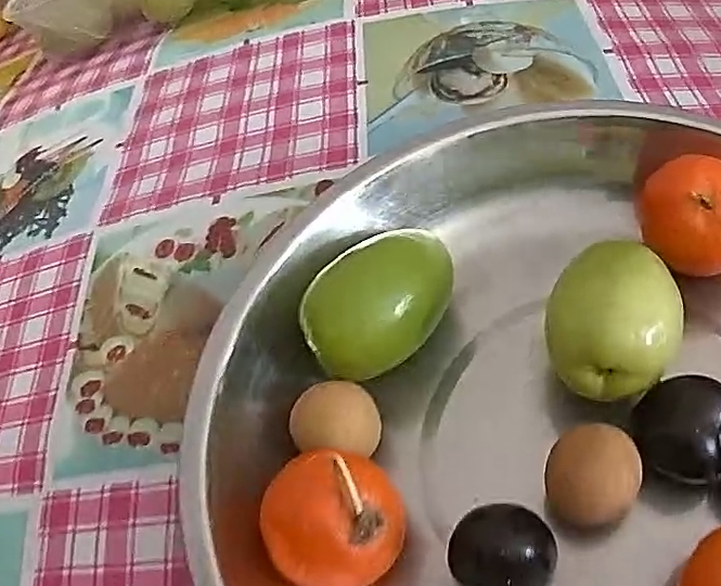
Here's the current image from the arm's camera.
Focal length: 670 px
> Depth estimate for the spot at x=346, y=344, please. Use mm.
About 186 millimeters
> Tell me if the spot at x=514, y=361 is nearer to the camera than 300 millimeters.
Yep
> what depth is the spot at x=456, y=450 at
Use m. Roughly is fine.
About 0.19 meters
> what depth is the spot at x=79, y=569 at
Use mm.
About 191 millimeters
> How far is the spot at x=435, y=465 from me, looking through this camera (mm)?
About 186 millimeters
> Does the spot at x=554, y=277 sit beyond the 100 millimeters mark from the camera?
Yep
